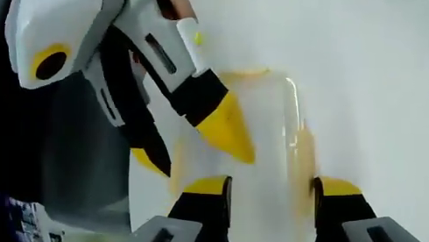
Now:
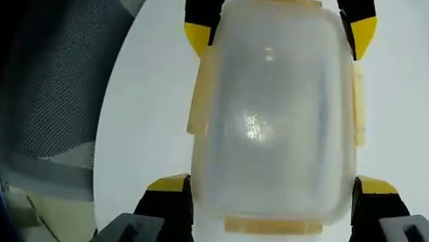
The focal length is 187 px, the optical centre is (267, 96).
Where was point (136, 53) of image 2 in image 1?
hidden
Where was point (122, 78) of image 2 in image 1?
hidden
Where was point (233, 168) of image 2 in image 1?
hidden
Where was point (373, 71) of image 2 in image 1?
[341, 81]
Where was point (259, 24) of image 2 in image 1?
hidden
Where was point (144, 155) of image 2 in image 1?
[160, 198]
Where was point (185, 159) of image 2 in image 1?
hidden
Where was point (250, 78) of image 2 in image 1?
hidden
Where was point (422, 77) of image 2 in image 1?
[409, 62]
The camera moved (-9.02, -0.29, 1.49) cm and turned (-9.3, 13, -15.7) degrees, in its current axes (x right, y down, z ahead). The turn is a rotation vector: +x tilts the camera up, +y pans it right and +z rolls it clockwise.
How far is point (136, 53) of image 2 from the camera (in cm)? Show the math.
Match in image 1: hidden, so can't triangulate
Estimated depth ≈ 20.0 cm
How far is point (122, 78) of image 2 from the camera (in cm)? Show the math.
Match in image 1: hidden, so can't triangulate
Estimated depth ≈ 18.8 cm
